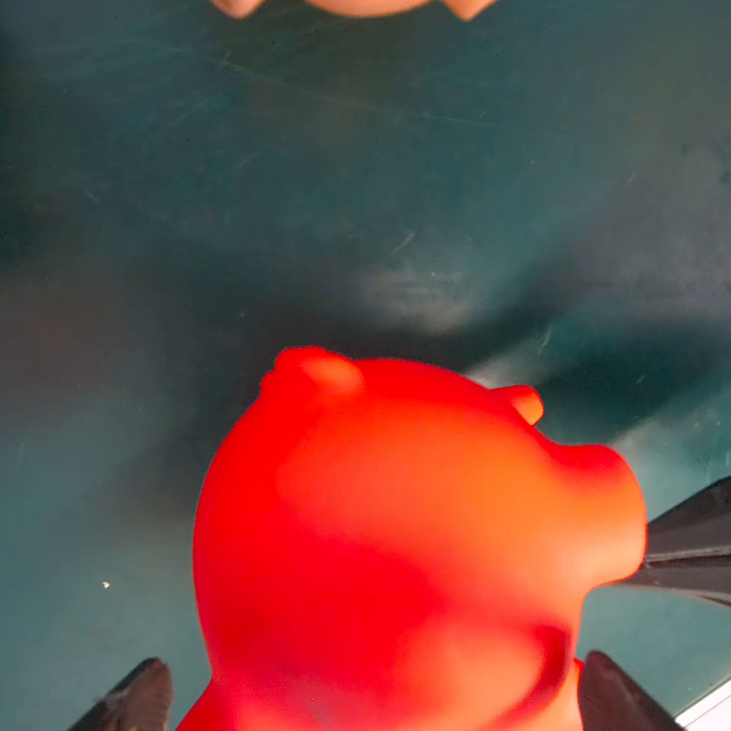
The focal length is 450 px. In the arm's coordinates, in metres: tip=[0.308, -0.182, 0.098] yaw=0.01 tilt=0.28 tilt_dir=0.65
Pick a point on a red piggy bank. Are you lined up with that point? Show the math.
Red piggy bank: at (407, 539)
Spot straight below the gripper: (372, 644)
Offset right in the image: about 0.009 m
Offset up in the image: about 0.020 m
Image right, in the arm's axes = (cos(yaw), sin(yaw)) = (cos(0.01), sin(0.01)) = (1.000, 0.010)
Image up, in the arm's axes = (-sin(yaw), cos(yaw)) = (-0.010, 1.000)
Move = offset right * image right + offset up * image up = 0.009 * (1.000, 0.010) + 0.020 * (-0.010, 1.000) = (0.009, 0.020) m
Target = tip + move = (0.308, -0.182) + (0.009, 0.020) = (0.317, -0.162) m
Distance to move = sqrt(0.009^2 + 0.020^2) = 0.022 m
Lined up (within 0.02 m)? 0.022 >= 0.02, so no
